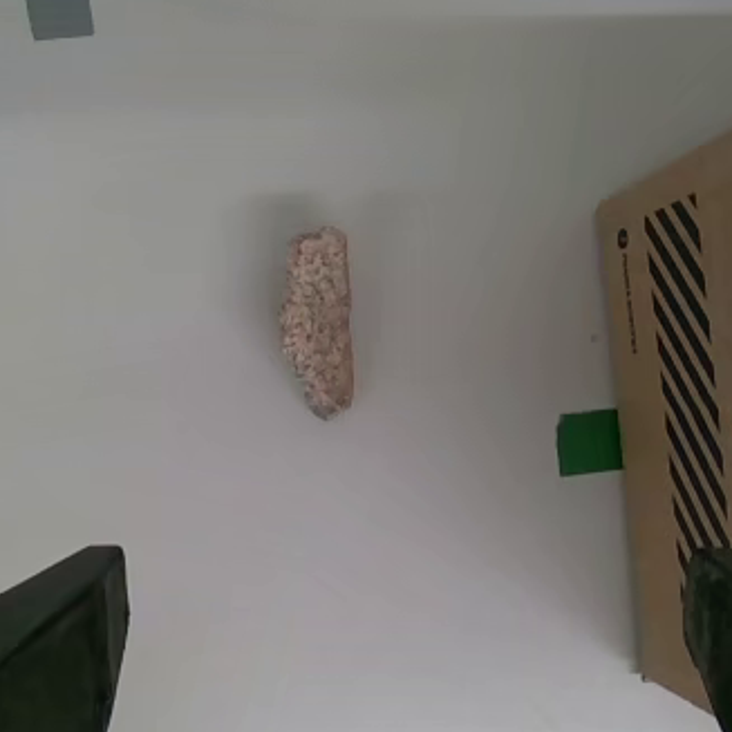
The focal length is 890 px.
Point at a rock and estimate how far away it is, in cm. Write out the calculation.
Location: (316, 341)
Opposite edges: (313, 234), (319, 415)
Apparent size = √((319 - 313)² + (415 - 234)²) = 181 px
True size ≈ 6.7 cm
Depth = focal length × true size / apparent size = 890 × 6.7 / 181 = 32.9 cm
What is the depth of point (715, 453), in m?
0.296
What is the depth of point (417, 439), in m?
0.350
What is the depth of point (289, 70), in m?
0.338
